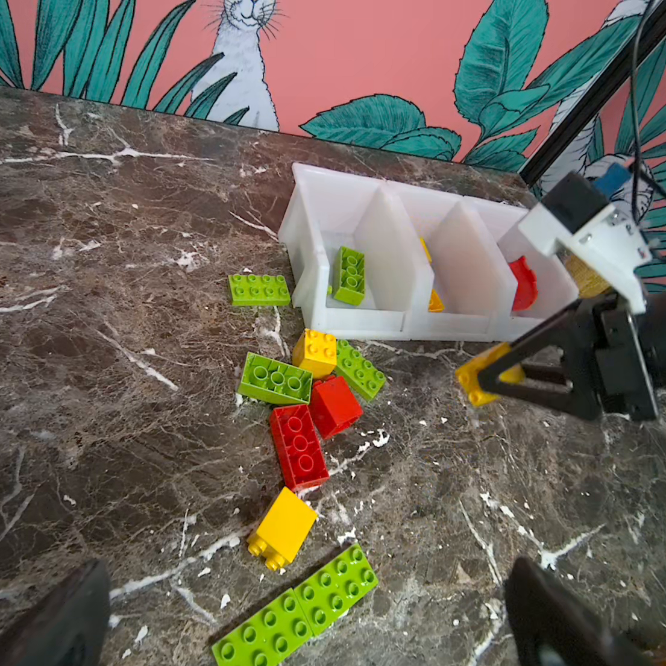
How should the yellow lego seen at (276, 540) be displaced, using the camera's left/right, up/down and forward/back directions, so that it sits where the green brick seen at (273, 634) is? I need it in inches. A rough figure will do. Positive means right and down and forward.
0, 2, 0
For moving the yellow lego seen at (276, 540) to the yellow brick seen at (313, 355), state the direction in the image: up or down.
up
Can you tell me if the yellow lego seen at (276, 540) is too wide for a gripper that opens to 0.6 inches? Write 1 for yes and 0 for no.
1
